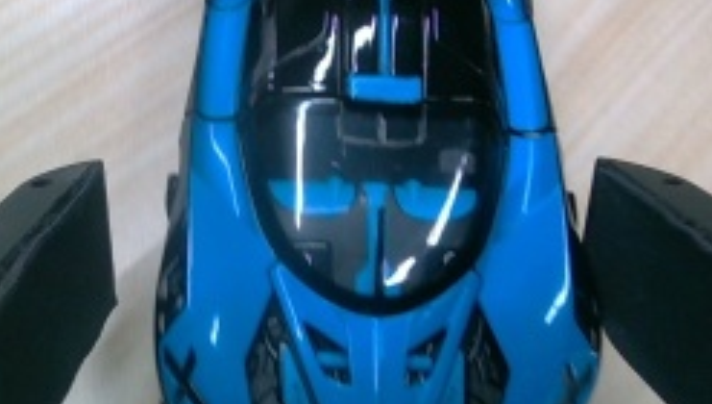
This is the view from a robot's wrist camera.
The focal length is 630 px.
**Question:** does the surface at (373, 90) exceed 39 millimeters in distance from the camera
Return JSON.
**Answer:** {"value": true}

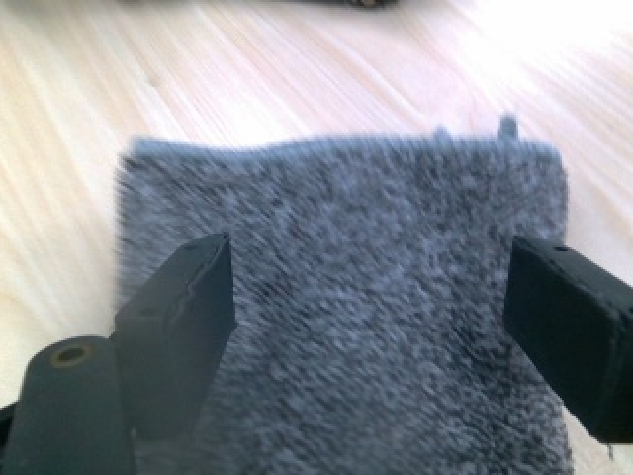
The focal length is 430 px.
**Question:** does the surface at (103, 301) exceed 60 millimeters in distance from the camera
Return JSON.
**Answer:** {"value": true}

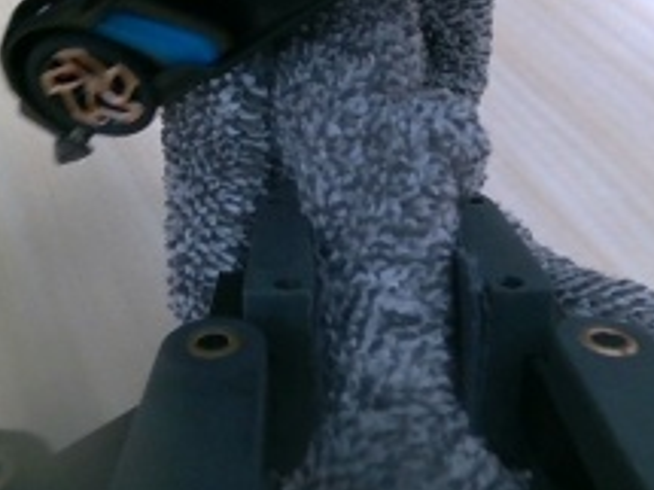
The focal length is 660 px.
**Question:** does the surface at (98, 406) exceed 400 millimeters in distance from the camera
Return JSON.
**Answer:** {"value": false}

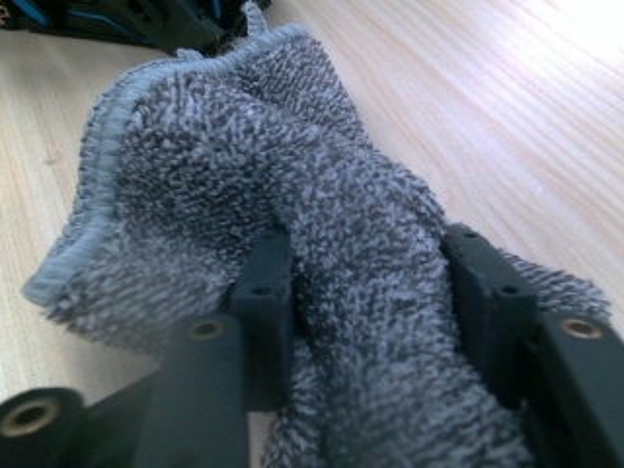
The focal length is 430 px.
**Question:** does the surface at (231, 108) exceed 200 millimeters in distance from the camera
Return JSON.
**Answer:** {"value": false}

